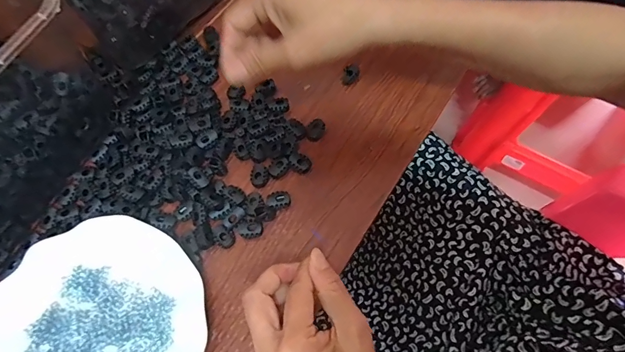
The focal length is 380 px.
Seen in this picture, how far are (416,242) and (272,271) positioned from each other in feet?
0.913

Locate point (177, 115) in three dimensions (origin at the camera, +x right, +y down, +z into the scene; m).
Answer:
(-0.141, -0.064, 0.402)

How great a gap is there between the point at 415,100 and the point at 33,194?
15.05 inches

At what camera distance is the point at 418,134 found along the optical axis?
15.34 inches

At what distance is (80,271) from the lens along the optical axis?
0.339 m

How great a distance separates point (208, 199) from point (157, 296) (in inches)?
3.63

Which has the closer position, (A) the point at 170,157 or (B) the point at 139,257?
(B) the point at 139,257

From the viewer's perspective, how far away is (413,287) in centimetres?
49.4

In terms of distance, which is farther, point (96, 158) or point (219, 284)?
point (96, 158)

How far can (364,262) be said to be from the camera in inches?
22.32

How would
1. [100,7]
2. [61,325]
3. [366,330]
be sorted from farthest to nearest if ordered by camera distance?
1. [100,7]
2. [61,325]
3. [366,330]

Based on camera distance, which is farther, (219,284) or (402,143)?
(402,143)

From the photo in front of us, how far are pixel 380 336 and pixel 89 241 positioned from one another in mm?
349

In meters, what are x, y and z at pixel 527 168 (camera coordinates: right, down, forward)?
(0.450, -0.016, 0.802)

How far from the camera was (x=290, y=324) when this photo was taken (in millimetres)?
246

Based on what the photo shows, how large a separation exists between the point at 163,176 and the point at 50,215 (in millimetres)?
113

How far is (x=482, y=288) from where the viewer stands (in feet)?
1.425

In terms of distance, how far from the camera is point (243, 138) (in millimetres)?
386

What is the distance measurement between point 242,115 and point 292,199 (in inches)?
4.14

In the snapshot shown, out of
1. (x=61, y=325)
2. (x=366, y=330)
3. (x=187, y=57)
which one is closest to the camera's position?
(x=366, y=330)

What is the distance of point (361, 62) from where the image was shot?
42.7 cm

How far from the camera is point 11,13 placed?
388 mm

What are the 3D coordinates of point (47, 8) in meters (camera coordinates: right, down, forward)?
(-0.196, -0.124, 0.284)
